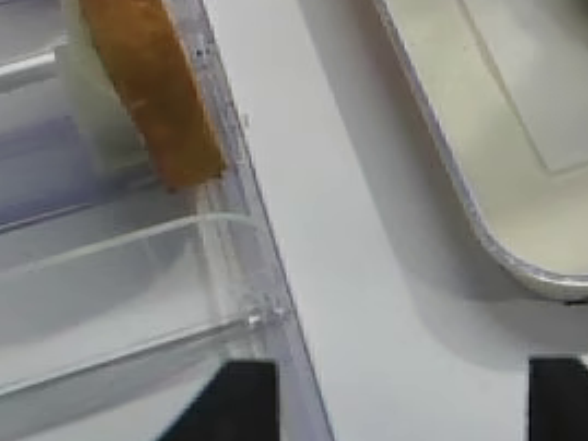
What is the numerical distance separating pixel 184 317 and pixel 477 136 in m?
0.098

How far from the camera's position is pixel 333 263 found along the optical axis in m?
0.301

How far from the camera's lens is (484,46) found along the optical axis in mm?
325

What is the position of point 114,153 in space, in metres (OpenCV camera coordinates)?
(-0.046, -0.017, 0.284)

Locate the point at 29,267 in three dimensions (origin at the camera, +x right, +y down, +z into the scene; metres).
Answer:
(-0.074, 0.013, 0.312)

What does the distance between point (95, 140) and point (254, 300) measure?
0.061 meters

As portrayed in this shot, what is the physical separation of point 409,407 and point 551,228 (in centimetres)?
6.3

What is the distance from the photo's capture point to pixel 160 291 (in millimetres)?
302

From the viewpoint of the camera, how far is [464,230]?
30.1 cm

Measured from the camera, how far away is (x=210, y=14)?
1.178 feet

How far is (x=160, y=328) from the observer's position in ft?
0.970

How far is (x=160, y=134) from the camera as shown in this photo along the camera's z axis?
258 millimetres

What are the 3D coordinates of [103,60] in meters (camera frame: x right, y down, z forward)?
(-0.043, -0.036, 0.246)

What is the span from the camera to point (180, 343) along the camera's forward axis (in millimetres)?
293

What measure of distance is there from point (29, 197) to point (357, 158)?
0.097 metres

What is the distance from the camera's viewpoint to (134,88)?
24.8 centimetres

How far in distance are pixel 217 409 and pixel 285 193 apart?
0.214 meters

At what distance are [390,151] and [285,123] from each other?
0.035 metres
